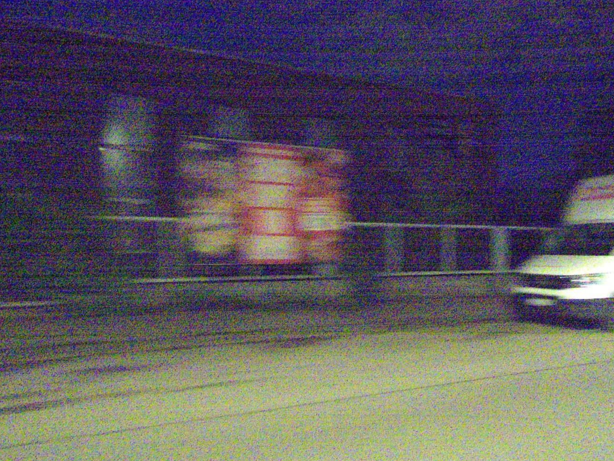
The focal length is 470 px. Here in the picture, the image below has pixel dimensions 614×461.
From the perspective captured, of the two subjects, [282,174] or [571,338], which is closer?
[571,338]

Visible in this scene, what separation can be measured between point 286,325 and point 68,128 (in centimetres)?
1081

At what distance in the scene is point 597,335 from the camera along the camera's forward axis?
7594mm

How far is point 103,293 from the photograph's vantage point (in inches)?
369

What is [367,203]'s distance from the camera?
18.4 m

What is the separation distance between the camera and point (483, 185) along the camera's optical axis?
20.4m

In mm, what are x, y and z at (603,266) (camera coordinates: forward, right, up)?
(8285, 5607, -636)

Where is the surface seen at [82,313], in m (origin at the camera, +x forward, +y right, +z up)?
(8.75, -3.98, -1.44)

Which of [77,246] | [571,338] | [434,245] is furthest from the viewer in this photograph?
[434,245]

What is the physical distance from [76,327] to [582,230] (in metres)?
10.6

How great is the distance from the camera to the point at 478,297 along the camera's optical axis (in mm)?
11547

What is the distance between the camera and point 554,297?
8.56 meters

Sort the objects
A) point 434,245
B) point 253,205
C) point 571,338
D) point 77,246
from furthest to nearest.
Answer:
point 434,245
point 253,205
point 77,246
point 571,338

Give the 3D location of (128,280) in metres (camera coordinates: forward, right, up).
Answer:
(9.14, -3.33, -0.92)

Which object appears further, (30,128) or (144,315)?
(30,128)

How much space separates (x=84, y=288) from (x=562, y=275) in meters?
9.15

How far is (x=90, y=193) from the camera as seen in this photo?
15.3 metres

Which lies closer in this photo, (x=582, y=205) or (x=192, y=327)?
(x=192, y=327)

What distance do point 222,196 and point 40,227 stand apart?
3293mm

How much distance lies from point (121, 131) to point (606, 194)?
14052 mm

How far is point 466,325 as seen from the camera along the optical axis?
28.3ft

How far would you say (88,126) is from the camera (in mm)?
15322

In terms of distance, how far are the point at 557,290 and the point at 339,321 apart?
422cm
